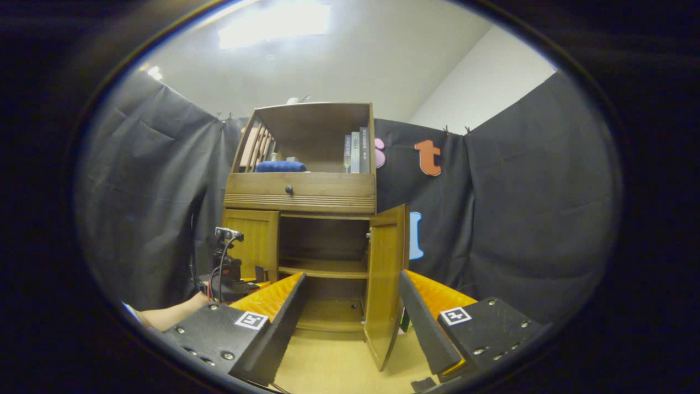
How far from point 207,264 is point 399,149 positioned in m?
1.40

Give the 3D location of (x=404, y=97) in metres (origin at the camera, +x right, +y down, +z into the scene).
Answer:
(0.789, -1.636, 2.100)

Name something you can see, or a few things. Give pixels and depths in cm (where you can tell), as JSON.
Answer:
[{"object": "dark knob", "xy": [289, 190], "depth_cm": 54.6}, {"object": "forearm", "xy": [167, 315]}, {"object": "blue cushion", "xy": [280, 166], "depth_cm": 60.8}, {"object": "wooden shoe cabinet", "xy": [305, 219]}]

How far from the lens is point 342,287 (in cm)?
80.1

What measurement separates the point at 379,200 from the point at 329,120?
1.860ft

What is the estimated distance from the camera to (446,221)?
93.6 centimetres

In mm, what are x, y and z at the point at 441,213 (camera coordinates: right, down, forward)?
(544, 107, 950)

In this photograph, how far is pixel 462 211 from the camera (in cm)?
95.0

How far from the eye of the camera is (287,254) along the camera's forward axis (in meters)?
0.82

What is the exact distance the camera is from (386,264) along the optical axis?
35.7 cm

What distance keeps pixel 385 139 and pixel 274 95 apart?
6.113ft

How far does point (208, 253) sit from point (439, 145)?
1.65 m

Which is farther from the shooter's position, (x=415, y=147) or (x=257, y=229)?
(x=415, y=147)

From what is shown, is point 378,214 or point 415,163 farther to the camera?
point 415,163

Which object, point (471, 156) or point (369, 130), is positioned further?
point (471, 156)

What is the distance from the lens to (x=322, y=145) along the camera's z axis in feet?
3.35

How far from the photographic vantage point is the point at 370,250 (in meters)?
0.52

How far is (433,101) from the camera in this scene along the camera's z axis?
183.0cm
